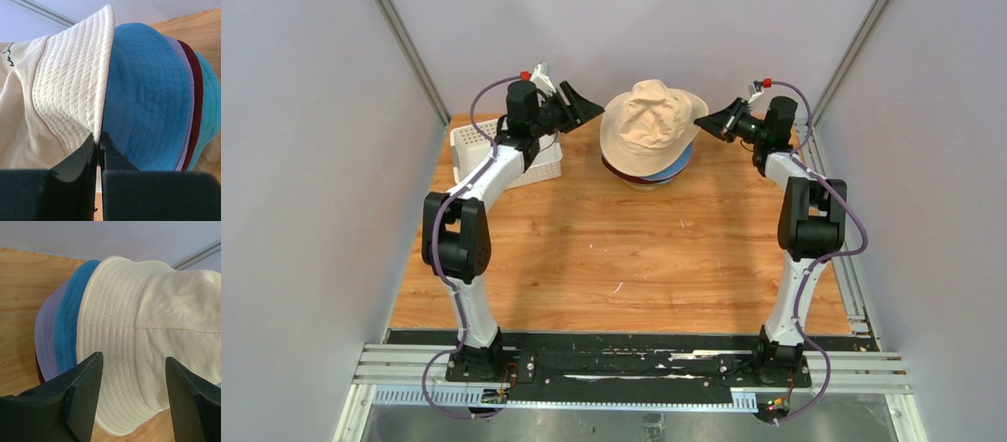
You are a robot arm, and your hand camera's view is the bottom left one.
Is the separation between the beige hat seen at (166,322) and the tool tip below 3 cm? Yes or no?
no
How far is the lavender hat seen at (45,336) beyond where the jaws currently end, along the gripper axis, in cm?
about 6.1 cm
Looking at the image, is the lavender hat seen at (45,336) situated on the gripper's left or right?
left
